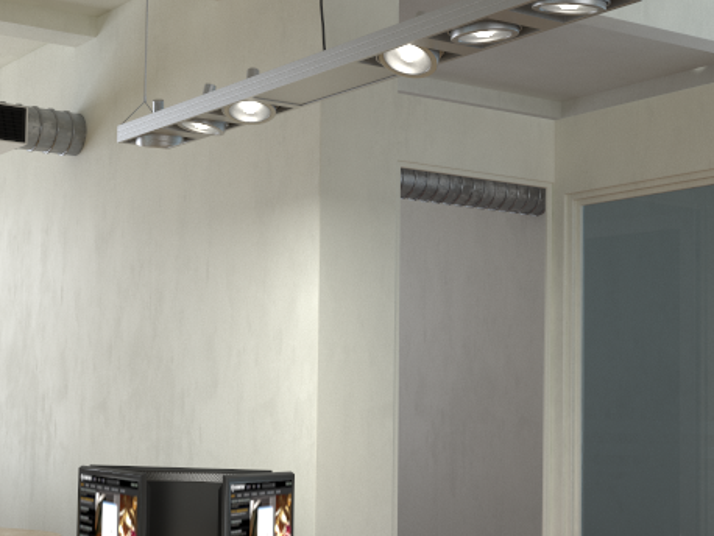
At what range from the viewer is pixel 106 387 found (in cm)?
948

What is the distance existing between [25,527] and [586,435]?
433cm

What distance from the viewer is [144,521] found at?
515 centimetres

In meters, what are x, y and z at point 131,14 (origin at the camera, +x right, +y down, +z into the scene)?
(-1.56, -1.77, 9.61)

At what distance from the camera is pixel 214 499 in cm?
597

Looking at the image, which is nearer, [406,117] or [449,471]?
[406,117]

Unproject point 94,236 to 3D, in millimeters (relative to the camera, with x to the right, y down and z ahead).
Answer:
(-1869, -237, 9798)

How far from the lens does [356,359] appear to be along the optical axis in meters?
7.82

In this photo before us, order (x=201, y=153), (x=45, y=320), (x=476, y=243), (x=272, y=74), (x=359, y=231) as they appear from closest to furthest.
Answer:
(x=272, y=74) < (x=359, y=231) < (x=201, y=153) < (x=45, y=320) < (x=476, y=243)

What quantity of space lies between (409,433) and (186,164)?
5934 mm

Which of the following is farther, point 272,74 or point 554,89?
point 554,89

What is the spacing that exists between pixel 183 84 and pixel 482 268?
520cm

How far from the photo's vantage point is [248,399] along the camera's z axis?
8.13 meters

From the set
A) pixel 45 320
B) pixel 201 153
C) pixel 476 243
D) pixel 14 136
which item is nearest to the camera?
pixel 201 153

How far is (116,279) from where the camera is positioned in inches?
374

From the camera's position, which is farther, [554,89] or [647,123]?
[554,89]

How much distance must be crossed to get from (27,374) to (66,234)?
1202 mm

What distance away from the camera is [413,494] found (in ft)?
45.8

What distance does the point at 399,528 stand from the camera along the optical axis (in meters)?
14.1

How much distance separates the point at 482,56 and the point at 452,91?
0.82 meters

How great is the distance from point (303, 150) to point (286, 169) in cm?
18

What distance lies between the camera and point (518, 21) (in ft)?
16.3

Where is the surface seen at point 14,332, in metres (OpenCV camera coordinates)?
(-2.70, 0.51, 10.73)
